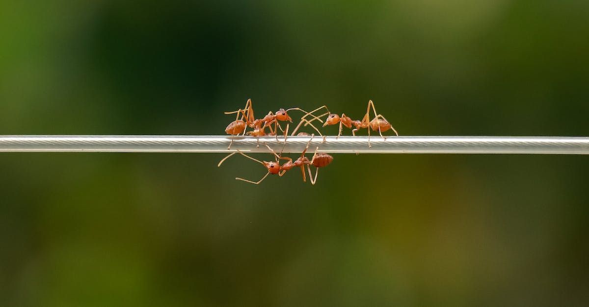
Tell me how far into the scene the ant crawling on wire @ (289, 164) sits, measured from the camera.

2.9 in

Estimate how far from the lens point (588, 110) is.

3.6 in

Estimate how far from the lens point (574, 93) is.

3.6 in

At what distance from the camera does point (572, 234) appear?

3.6 in

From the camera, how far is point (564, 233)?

3.6 in

